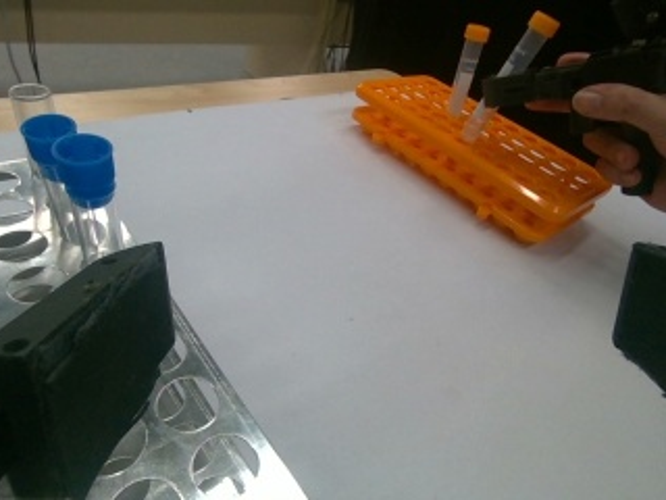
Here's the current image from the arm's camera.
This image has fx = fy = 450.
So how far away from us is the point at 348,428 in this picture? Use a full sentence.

Relative to the camera, the point at 348,428 sits at a depth of 227 mm.

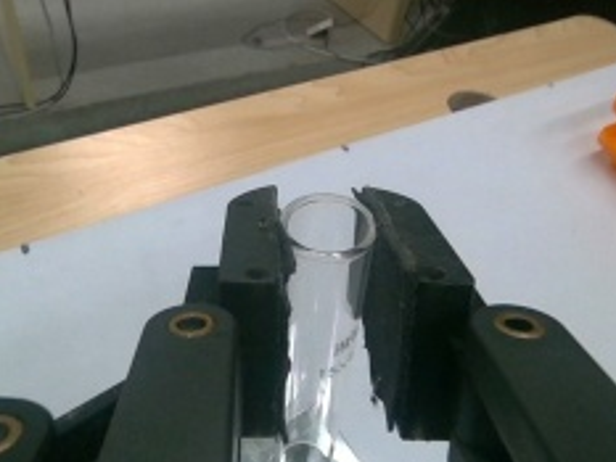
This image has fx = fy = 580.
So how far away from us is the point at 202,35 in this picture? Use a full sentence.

Relative to the camera, the point at 202,35 sits at a depth of 1808 mm.

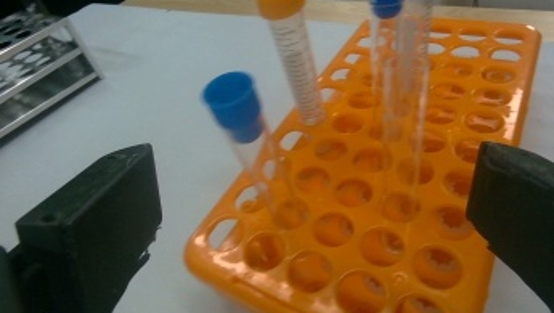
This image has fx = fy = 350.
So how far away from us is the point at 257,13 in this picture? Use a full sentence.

Relative to the camera, the point at 257,13 sits at a depth of 505 mm.

